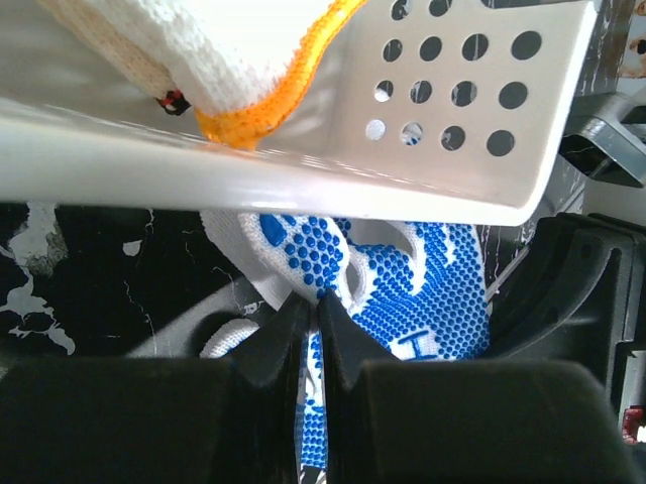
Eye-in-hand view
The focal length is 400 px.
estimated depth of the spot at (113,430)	3.0 cm
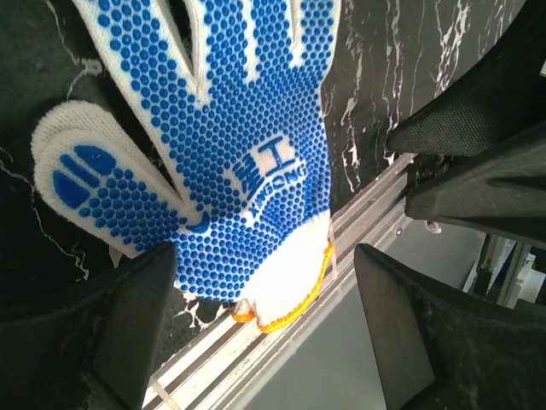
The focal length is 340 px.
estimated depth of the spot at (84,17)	10.1 cm
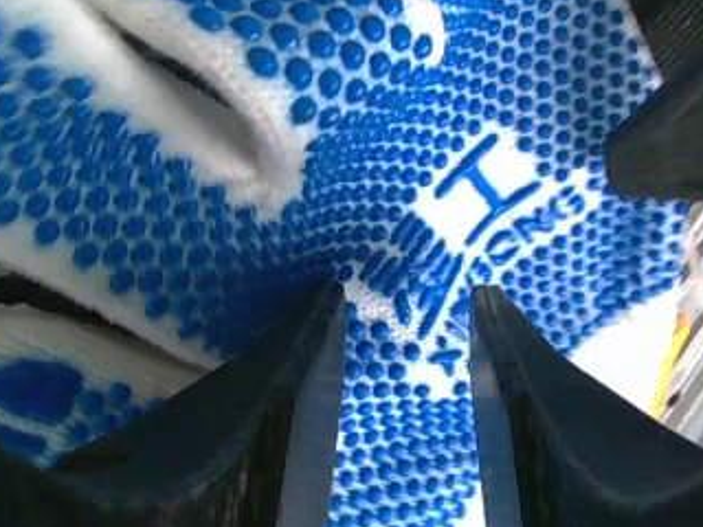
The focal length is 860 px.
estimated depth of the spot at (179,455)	7.8 cm
